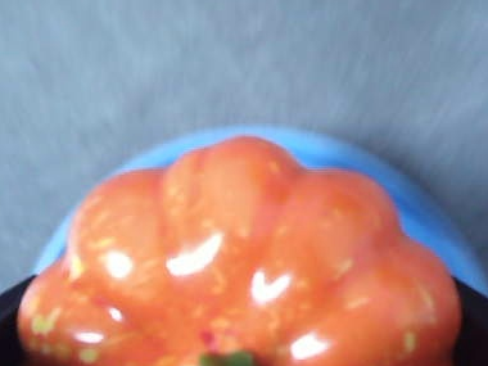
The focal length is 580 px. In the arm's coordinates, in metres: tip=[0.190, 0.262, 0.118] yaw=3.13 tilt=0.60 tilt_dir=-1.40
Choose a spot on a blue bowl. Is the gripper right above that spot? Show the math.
Blue bowl: pixel (425, 224)
Where the gripper would land: (239, 291)
Gap right in the picture ≈ 0.057 m
Gap up in the picture ≈ 0.023 m
Picture right, in the arm's axes = (cos(yaw), sin(yaw)) = (cos(3.13), sin(3.13)) = (-1.000, 0.012)
Picture up, in the arm's axes = (-sin(yaw), cos(yaw)) = (-0.012, -1.000)
Move = gap right × picture right + gap up × picture up = 0.057 × (-1.000, 0.012) + 0.023 × (-0.012, -1.000) = (-0.057, -0.022) m
Goal = tip + move = (0.190, 0.262) + (-0.057, -0.022) = (0.133, 0.240) m
Distance to move = √((-0.057)² + (-0.022)²) = 0.061 m
Lined up (within 0.02 m)? 0.061 ≥ 0.02, so no
